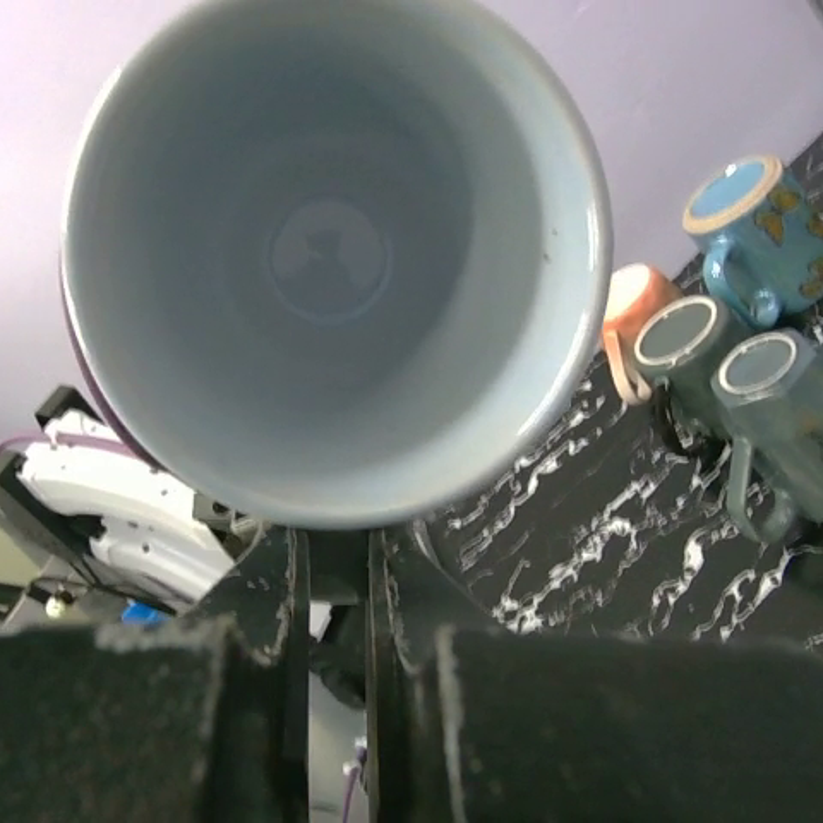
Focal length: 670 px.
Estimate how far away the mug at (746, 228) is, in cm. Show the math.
Actual size ≈ 13.5 cm
Opposite edges: (711, 180), (805, 309)
Size in the image = sqrt((805 - 711)^2 + (309 - 180)^2) = 160 px
Depth = focal length * actual size / size in the image = 670 * 13.5 / 160 = 56.5 cm
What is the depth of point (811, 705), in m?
0.03
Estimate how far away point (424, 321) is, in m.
0.13
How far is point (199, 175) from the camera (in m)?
0.12
